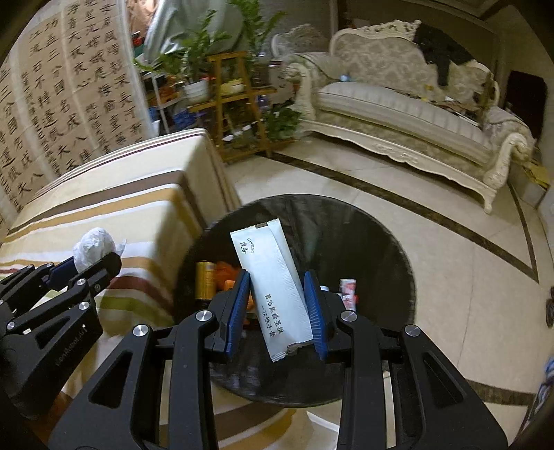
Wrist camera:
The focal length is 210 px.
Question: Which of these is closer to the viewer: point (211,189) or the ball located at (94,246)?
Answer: The ball located at (94,246)

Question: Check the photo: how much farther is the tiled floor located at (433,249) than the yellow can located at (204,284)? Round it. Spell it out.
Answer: Twenty-four inches

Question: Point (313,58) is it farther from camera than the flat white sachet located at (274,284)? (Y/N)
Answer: Y

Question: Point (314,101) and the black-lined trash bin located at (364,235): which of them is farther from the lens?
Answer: Point (314,101)

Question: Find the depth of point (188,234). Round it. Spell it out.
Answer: Ten inches

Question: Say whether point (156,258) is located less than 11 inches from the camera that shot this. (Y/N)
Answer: Y

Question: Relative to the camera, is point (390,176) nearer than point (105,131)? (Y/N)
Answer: N

